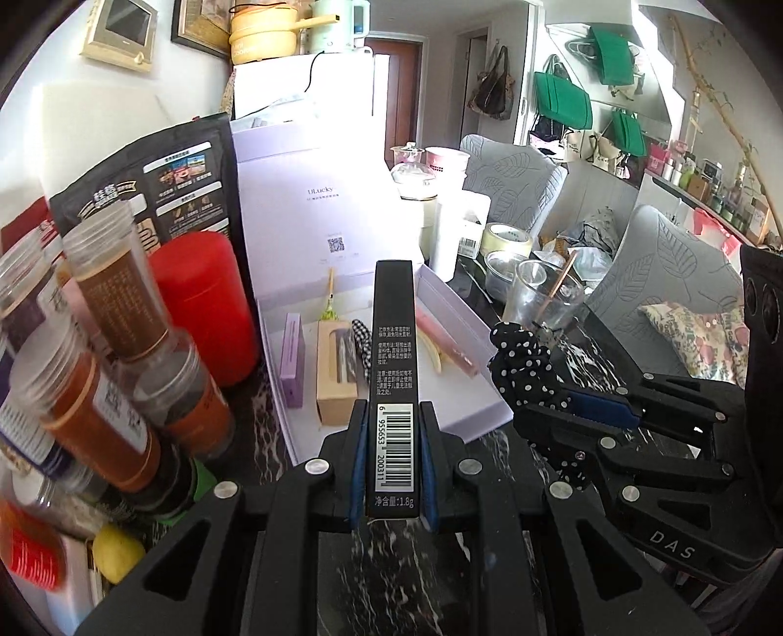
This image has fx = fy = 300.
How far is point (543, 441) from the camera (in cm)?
11.9
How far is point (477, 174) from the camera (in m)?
0.797
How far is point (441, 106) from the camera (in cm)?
257.7
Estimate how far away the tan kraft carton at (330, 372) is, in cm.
26.9
